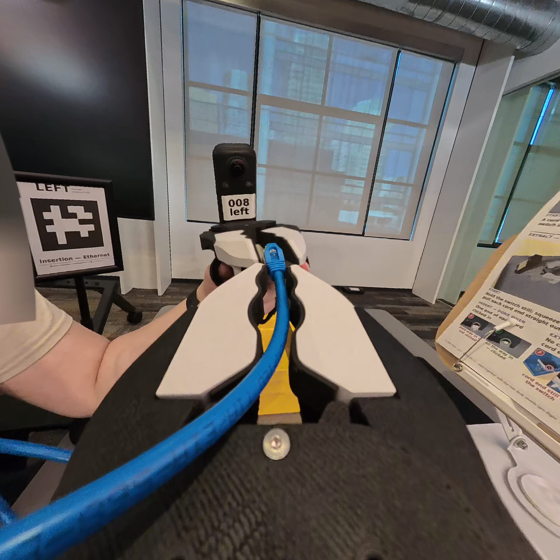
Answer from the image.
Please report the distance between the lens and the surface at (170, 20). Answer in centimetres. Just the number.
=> 217
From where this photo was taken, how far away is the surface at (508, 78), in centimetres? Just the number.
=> 244
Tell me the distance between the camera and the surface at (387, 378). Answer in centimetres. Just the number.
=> 7
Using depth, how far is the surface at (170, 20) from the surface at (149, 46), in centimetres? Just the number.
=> 45
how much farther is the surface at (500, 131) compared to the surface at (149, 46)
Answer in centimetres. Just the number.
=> 64
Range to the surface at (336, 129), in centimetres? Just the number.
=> 274
